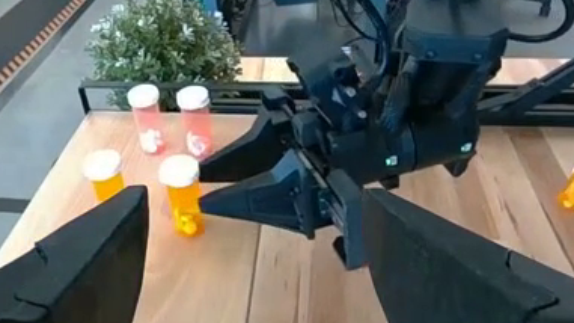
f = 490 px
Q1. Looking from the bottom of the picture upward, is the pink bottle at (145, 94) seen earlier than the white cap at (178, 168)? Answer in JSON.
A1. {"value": "no"}

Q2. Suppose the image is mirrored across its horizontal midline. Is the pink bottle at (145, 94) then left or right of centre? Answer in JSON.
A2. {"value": "left"}

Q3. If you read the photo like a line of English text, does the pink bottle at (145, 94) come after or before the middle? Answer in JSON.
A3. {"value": "before"}

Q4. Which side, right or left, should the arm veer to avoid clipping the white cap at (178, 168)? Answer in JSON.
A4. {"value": "right"}

